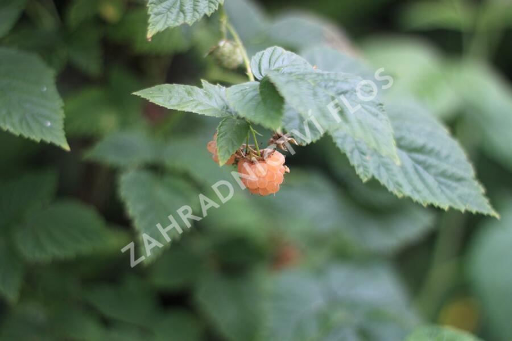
- the raspberry @ column 264, row 173 range from camera (inches): 12.1
- the unripe green berry depth from viewpoint (inches): 13.7
- distance from camera to the point at column 227, row 131 (inches): 12.1
